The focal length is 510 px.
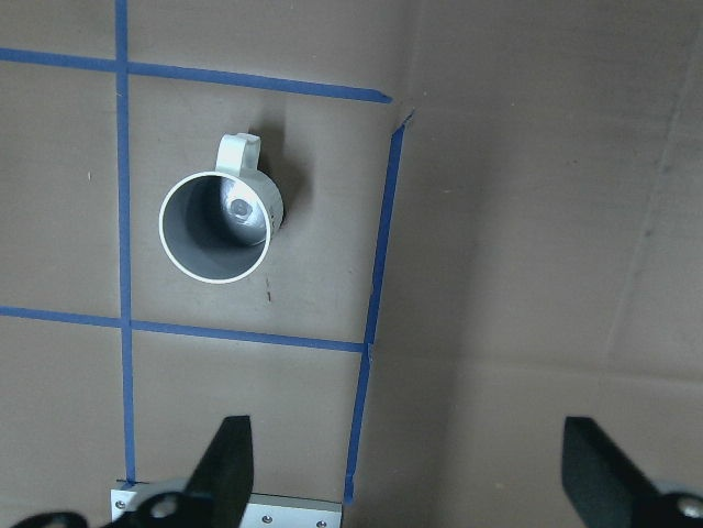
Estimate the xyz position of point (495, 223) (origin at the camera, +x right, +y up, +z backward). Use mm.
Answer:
(132, 37, -479)

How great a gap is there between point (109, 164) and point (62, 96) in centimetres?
6.9

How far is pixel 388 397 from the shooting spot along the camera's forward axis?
1.755 feet

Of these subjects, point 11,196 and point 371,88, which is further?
point 11,196

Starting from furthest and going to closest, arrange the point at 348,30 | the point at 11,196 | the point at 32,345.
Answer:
the point at 32,345 > the point at 11,196 > the point at 348,30

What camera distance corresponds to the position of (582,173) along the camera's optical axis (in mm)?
464

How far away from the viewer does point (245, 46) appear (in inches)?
17.22

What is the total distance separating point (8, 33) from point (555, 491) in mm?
703

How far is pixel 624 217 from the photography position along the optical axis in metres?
0.476

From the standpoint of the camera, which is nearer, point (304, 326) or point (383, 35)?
point (383, 35)

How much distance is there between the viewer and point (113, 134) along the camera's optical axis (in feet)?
1.508

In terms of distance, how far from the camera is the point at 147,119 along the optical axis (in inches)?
17.94

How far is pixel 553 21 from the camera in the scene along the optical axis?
42.8 cm

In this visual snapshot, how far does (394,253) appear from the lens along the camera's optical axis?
0.490 meters

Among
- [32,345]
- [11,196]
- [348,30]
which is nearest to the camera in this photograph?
[348,30]

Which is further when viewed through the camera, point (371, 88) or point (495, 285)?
point (495, 285)

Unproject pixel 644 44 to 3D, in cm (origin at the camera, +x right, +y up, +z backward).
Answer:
(24.6, 18.7, -43.3)

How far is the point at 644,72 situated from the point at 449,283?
0.251 metres

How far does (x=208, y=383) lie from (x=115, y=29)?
0.345 meters

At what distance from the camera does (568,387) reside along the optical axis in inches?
20.75

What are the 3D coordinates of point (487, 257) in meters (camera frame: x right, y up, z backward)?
(0.126, 0.005, -0.489)

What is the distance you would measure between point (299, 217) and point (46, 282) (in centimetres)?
26.1

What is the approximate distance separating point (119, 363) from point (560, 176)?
47.4 cm
